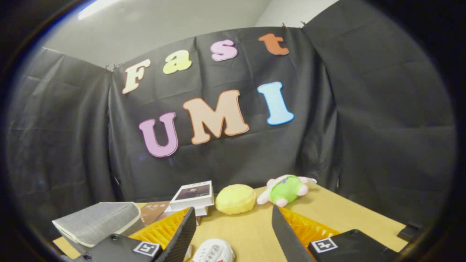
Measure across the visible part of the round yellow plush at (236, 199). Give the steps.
Physical span: about 15.5 cm
Edge pixels: (215, 199), (255, 199)
Span in pixels = 255 - 215 = 40 px
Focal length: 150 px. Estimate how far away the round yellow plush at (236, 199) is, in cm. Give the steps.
Distance = focal length * physical span / span in pixels = 150 * 15.5 / 40 = 58.1 cm
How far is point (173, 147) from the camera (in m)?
1.07
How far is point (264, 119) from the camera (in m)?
1.00
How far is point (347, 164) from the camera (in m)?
0.87
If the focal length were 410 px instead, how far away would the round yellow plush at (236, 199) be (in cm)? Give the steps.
Distance = focal length * physical span / span in pixels = 410 * 15.5 / 40 = 158.9 cm
